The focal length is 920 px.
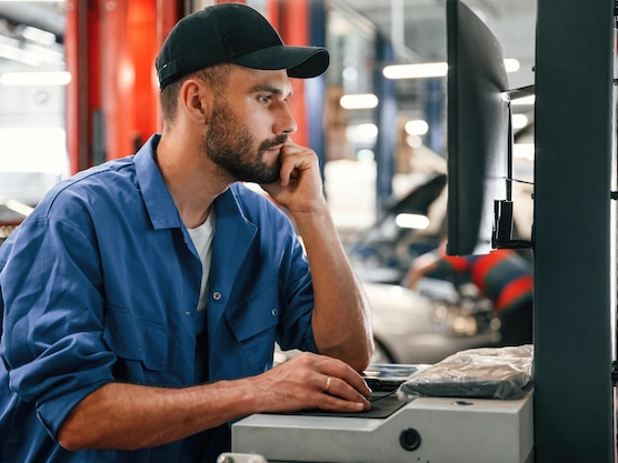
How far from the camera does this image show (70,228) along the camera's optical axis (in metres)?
1.49

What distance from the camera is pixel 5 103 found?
403cm

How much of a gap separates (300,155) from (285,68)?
0.21 m

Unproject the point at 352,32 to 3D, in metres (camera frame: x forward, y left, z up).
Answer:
(5.88, -0.28, 1.27)

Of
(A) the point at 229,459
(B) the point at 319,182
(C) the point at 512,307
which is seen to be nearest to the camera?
(A) the point at 229,459

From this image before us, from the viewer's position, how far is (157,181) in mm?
1673

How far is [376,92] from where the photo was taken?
19.4 feet

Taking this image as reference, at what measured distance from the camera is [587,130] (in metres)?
1.23

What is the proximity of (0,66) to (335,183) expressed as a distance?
2.51 metres

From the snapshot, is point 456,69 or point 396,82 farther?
point 396,82

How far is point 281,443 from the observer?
1.17m

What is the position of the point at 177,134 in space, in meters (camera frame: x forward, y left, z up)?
(1.75, 0.25, 0.18)

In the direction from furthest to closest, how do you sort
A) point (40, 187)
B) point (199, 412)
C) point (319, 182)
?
point (40, 187) > point (319, 182) > point (199, 412)

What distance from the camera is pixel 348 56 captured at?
5.86 metres

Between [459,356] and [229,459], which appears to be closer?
[229,459]

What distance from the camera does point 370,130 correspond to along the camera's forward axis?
5.87 m

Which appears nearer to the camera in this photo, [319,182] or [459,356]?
[459,356]

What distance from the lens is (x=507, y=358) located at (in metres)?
1.49

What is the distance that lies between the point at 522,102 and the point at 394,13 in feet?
15.5

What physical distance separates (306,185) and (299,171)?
0.12 ft

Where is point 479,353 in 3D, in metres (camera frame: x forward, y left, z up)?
(1.57, -0.29, -0.21)

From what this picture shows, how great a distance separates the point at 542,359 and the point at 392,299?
157 inches

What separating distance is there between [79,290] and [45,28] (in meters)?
2.81
